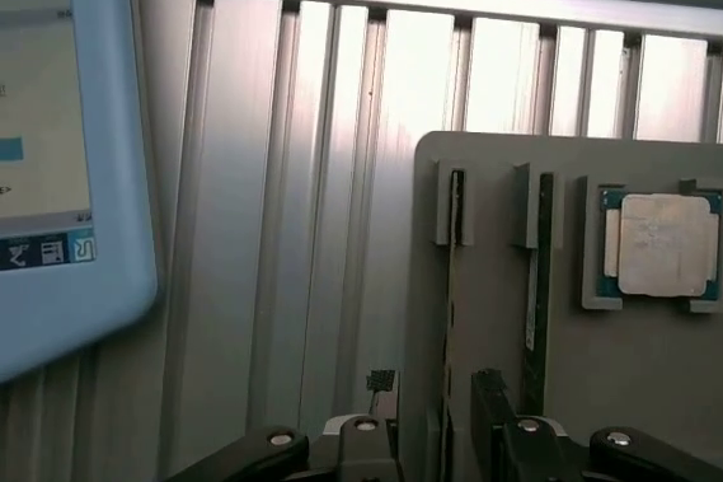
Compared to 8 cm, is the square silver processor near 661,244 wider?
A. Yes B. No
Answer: B
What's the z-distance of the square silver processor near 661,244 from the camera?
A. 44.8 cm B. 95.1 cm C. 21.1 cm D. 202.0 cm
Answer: C
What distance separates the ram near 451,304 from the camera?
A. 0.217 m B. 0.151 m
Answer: A
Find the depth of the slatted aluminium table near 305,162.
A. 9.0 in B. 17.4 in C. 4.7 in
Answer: A
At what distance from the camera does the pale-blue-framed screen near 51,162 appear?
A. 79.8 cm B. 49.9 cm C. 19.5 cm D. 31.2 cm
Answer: C
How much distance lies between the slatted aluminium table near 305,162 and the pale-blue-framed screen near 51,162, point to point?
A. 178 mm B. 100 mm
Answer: B
